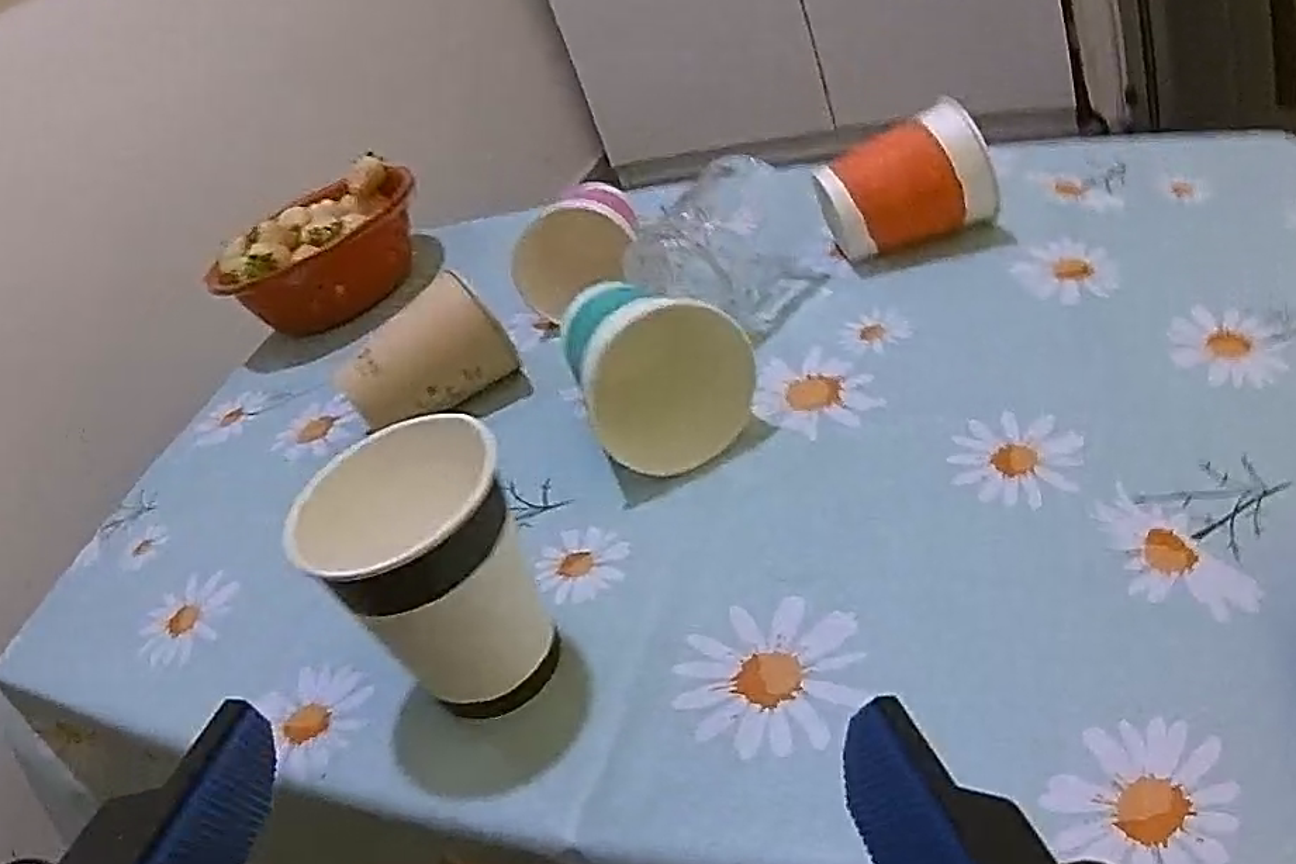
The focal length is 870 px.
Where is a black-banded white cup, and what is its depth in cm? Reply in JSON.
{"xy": [449, 594], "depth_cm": 26.4}
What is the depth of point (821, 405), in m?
0.372
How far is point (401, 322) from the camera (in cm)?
45.6
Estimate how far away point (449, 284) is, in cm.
45.5
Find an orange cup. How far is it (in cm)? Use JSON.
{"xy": [918, 180], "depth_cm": 40.6}
